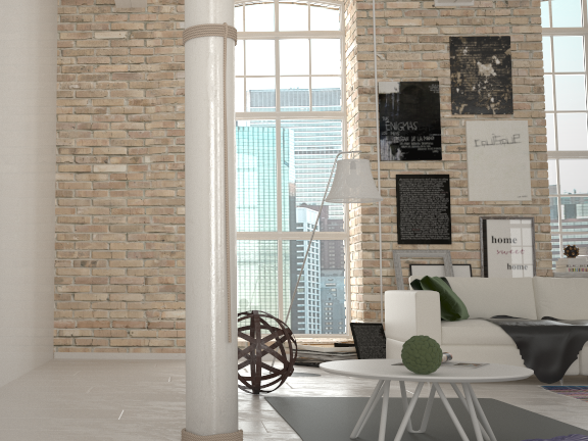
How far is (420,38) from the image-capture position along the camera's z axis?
9288mm

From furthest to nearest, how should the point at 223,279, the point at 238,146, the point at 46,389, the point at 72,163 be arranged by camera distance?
the point at 238,146, the point at 72,163, the point at 46,389, the point at 223,279

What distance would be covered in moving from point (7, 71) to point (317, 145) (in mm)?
4181

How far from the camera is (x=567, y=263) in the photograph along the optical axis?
9334 mm

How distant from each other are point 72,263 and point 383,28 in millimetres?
3852

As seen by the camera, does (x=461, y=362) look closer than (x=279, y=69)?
Yes

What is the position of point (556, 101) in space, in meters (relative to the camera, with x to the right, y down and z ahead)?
(2.70, -1.25, 10.12)

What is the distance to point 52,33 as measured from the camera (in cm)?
853

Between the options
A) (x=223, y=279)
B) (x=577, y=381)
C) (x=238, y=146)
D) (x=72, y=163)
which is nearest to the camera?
(x=223, y=279)

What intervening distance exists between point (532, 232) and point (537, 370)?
2.53m

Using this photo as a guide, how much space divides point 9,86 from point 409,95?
13.9 feet

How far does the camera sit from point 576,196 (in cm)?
1006

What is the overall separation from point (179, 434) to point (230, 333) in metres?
0.61

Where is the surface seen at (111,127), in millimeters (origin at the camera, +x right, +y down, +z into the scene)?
(-1793, -926, 8859)

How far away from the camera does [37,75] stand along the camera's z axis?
7.62 metres

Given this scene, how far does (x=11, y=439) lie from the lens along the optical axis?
159 inches

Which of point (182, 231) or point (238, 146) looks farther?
point (238, 146)

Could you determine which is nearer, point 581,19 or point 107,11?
point 107,11

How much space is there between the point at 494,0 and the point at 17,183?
17.1 feet

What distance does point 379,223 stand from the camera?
9090mm

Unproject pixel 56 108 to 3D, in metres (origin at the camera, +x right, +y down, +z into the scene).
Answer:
(-2.35, -1.11, 8.81)

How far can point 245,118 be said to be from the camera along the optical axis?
382 inches

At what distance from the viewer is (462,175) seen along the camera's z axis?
9227 millimetres
